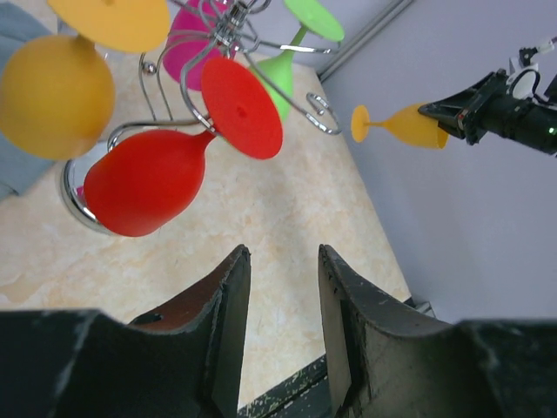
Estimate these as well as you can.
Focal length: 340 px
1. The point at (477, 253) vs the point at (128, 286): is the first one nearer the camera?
no
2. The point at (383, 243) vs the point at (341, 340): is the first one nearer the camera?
no
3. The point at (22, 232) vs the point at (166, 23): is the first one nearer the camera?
no
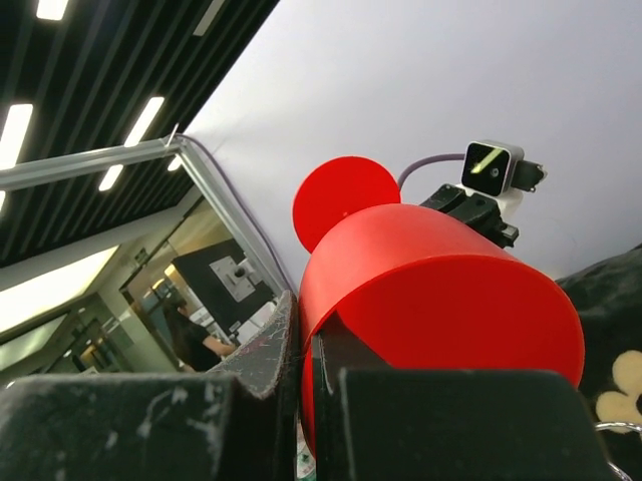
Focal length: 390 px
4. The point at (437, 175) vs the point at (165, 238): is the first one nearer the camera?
yes
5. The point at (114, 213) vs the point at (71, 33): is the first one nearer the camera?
no
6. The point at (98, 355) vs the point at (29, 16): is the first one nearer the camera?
no
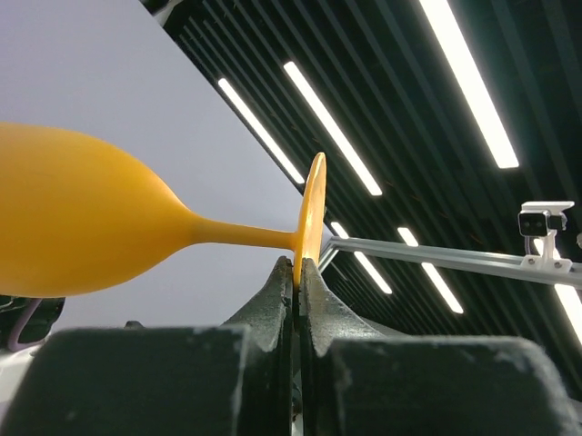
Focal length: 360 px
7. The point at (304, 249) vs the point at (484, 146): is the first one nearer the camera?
yes
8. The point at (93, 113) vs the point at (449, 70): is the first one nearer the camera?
yes
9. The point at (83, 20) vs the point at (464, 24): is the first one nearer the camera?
yes
